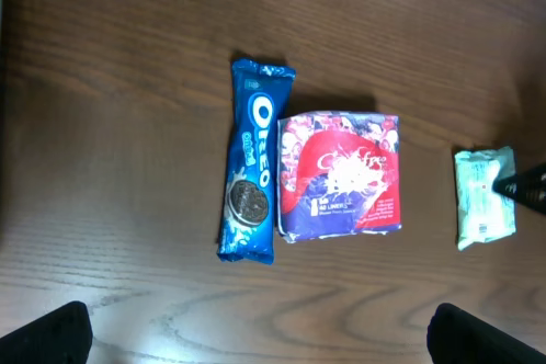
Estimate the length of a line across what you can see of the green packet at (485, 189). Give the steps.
Real size ≈ 12.0 cm
Edge pixels: (484, 150), (487, 241)
Apparent size = √((487 - 484)² + (241 - 150)²) = 91 px
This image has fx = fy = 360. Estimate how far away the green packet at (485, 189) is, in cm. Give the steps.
Depth = focal length · real size / apparent size = 360 · 12.0 / 91 = 47.5 cm
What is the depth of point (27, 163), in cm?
30.4
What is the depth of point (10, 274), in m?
0.308
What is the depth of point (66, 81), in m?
0.307
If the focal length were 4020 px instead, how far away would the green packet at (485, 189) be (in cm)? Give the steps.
Depth = focal length · real size / apparent size = 4020 · 12.0 / 91 = 530.1 cm
